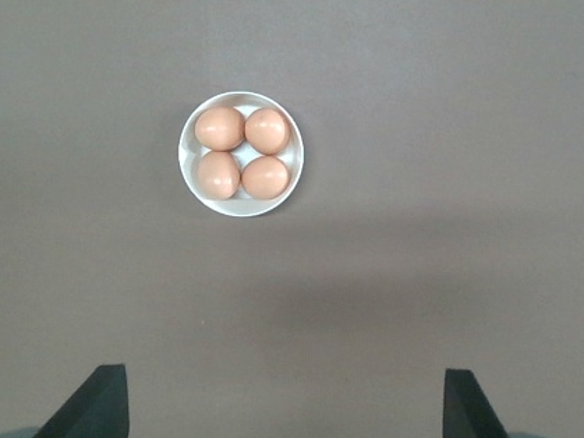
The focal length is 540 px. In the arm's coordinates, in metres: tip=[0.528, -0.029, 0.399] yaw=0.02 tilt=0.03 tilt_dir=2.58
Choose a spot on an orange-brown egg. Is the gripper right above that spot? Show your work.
Orange-brown egg: at (216, 169)
Where the gripper would land: (323, 203)
Error right in the image ≈ -0.099 m
Error up in the image ≈ 0.041 m
Image right, in the arm's axes = (cos(yaw), sin(yaw)) = (cos(0.02), sin(0.02)) = (1.000, 0.020)
Image up, in the arm's axes = (-sin(yaw), cos(yaw)) = (-0.020, 1.000)
Move = error right × image right + error up × image up = -0.099 × (1.000, 0.020) + 0.041 × (-0.020, 1.000) = (-0.100, 0.039) m
Goal = tip + move = (0.528, -0.029) + (-0.100, 0.039) = (0.428, 0.010) m
Length of the move = √((-0.100)² + 0.039²) = 0.107 m
Lined up (within 0.02 m)? 0.107 ≥ 0.02, so no
